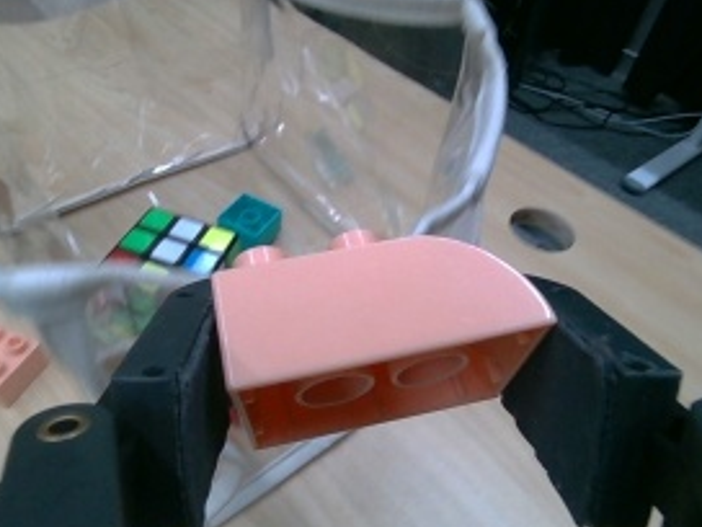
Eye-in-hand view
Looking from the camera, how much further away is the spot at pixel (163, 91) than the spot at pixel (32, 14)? 24.5 centimeters
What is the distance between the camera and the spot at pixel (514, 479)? 29.2 centimeters
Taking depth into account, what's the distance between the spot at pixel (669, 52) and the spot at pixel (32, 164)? 207.2 centimeters
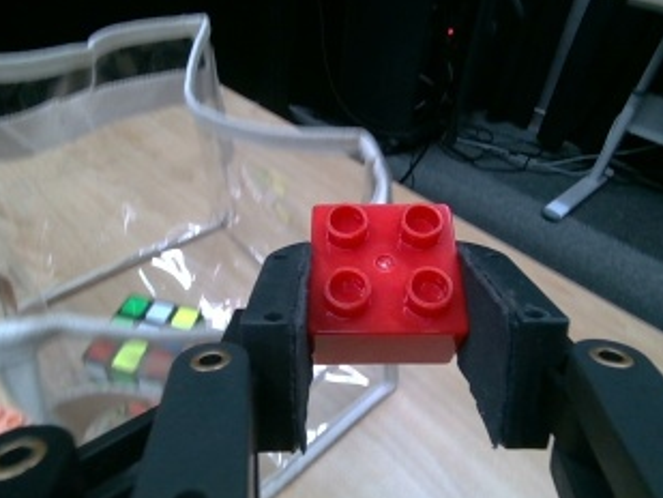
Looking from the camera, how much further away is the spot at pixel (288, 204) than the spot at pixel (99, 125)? 18.1 centimeters
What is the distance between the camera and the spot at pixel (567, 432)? 6.8 centimeters
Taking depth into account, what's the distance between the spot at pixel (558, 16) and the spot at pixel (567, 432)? 226.8 centimeters
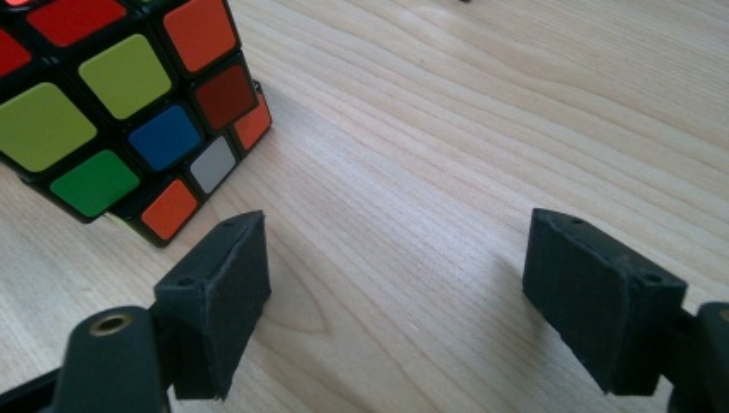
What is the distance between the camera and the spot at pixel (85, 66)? 6.7 centimeters
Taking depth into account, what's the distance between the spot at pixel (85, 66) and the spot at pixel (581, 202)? 13.1 centimeters
